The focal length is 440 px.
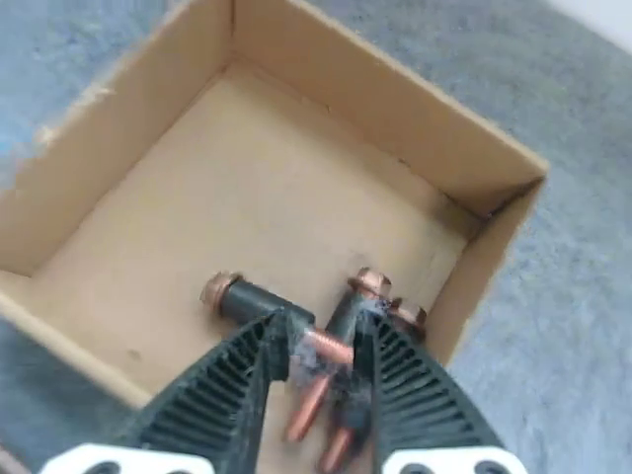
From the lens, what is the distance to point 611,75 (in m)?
0.26

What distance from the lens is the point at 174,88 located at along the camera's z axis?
19.0 cm

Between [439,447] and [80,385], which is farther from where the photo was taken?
[80,385]

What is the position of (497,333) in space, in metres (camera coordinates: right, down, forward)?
(0.078, 0.044, 0.205)

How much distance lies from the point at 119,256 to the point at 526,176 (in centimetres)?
17.3

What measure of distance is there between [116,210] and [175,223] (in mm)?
26

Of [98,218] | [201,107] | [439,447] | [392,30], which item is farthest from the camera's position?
[392,30]

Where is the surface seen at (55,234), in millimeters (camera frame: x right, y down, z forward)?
(-108, -1, 177)

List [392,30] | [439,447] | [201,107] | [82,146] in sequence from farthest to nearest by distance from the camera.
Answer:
[392,30]
[201,107]
[82,146]
[439,447]

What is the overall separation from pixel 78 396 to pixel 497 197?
0.640 feet

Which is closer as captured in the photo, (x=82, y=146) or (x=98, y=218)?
(x=82, y=146)

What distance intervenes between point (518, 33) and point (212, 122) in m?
0.18

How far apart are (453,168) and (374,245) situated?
5.0 centimetres

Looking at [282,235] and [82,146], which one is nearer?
[82,146]

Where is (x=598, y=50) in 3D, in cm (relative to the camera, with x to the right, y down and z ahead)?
(16.1, -11.0, 26.4)

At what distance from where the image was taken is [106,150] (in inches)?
6.90

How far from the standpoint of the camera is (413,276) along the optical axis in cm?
20.6

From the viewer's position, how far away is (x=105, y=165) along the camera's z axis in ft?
0.59

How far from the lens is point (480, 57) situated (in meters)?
0.25

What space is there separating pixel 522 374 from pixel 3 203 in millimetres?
214

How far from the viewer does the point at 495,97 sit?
0.800 ft

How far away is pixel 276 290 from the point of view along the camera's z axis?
7.71 inches

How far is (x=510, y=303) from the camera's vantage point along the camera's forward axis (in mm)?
210
